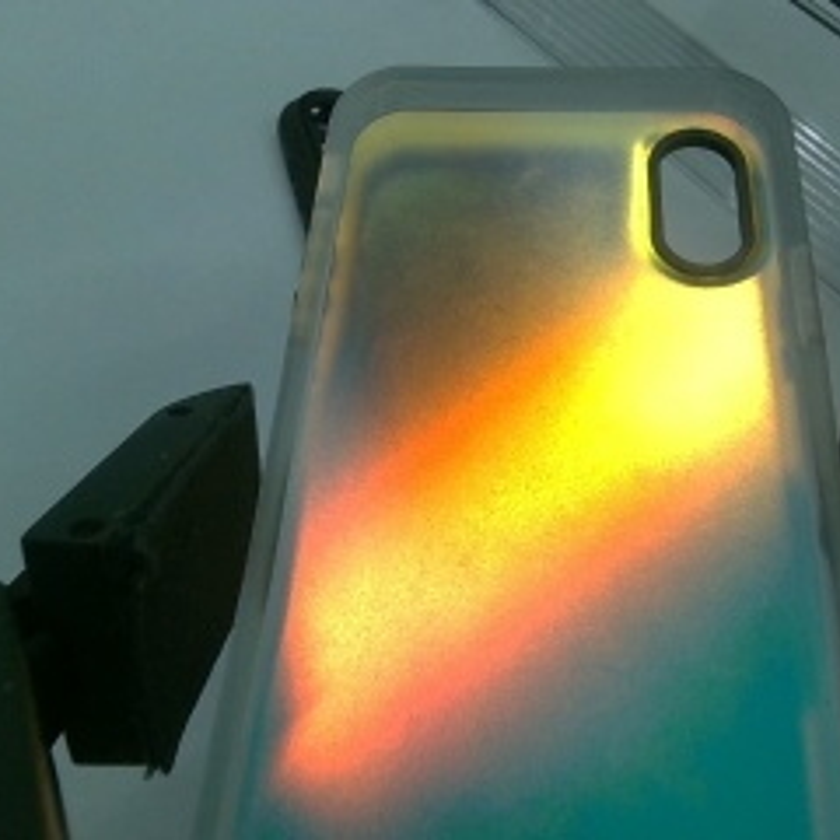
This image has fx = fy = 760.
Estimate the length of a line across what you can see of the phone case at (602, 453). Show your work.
Physical size ≈ 6.5 cm
Endpoints: (271, 453), (834, 453)
Size in pixels = 834 - 271 = 563 px
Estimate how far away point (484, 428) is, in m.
0.09
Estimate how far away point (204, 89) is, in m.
0.25
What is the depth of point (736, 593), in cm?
8.1
